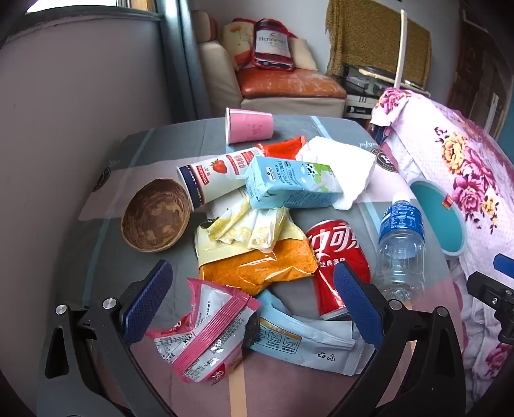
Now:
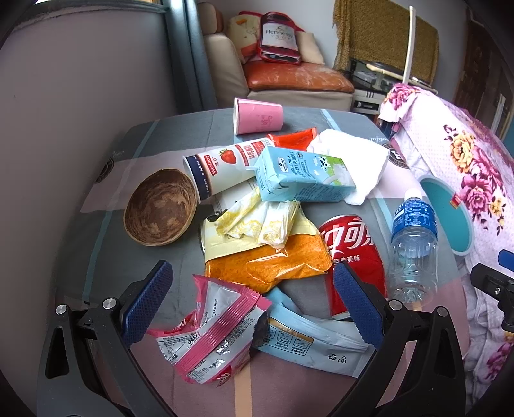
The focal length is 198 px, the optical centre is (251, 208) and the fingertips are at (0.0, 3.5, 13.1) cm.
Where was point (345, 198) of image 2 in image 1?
[333, 203]
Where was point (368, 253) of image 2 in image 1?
[354, 256]
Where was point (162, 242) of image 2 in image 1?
[158, 248]
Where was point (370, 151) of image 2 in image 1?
[358, 157]
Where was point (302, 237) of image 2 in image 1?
[290, 241]
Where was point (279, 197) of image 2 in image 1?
[268, 205]
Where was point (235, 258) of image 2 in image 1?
[227, 262]
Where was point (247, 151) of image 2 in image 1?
[237, 161]
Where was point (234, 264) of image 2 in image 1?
[225, 268]
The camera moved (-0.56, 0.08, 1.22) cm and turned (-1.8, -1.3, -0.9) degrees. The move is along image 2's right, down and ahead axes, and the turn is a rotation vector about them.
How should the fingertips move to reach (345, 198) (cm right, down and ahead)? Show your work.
In image 1: (333, 203)
Lens distortion: small
Without the rotation = (333, 203) rotated by (1.8, 1.3, 0.9) degrees = (339, 198)
Parallax in x = 339 - 345 = -6 px, too small to triangulate
Depth ≈ 24.8 cm
Right of the camera ≈ 12.8 cm
Down from the camera ≈ -1.4 cm
From the fingertips = (right, down, depth) - fingertips = (12.8, -1.4, 24.8) - (0.0, 3.5, 13.1) = (12.8, -4.9, 11.7) cm
Between the fingers? no
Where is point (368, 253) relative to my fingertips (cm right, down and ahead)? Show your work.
In image 1: (354, 256)
Lens distortion: too large to triangulate
Depth ≈ 15.6 cm
Right of the camera ≈ 10.9 cm
Down from the camera ≈ 4.2 cm
From the fingertips = (right, down, depth) - fingertips = (10.9, 4.2, 15.6) - (0.0, 3.5, 13.1) = (10.9, 0.7, 2.5) cm
Between the fingers? no
